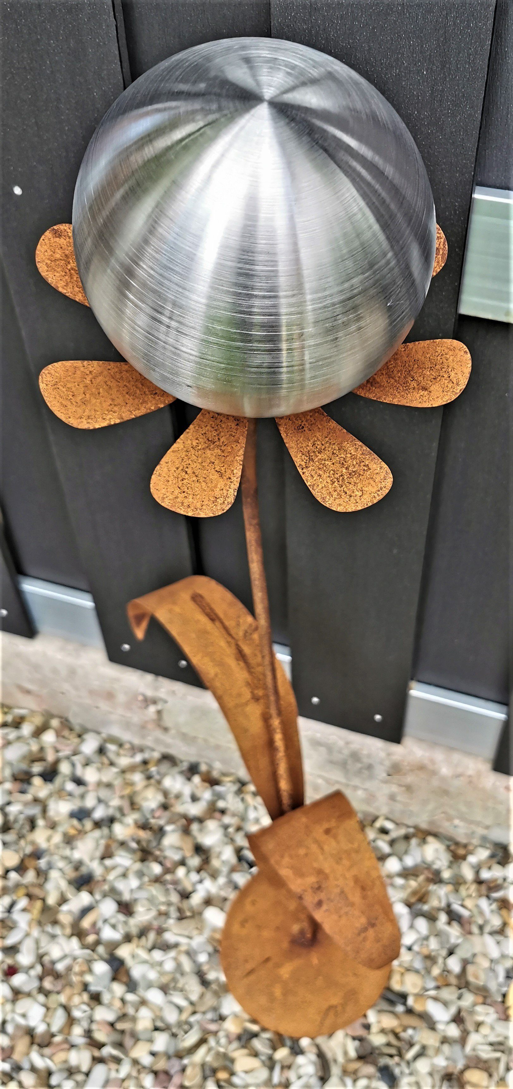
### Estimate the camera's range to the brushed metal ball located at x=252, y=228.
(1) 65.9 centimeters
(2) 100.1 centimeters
1

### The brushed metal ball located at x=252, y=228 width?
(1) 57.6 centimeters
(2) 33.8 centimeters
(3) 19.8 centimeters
3

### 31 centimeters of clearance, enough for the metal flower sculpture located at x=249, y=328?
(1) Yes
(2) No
1

